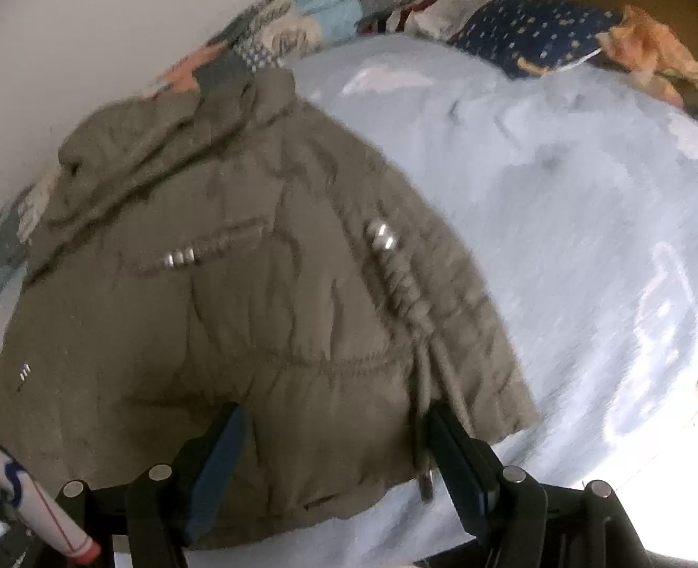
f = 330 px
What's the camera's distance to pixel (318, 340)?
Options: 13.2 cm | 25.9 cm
13.2 cm
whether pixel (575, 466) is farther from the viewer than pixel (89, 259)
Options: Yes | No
No
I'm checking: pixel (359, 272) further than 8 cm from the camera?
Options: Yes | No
Yes
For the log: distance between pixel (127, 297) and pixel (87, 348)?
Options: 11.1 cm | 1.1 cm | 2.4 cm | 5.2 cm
5.2 cm
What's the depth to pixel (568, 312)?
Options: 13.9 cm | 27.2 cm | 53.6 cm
13.9 cm
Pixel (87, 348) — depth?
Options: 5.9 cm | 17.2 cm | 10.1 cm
17.2 cm
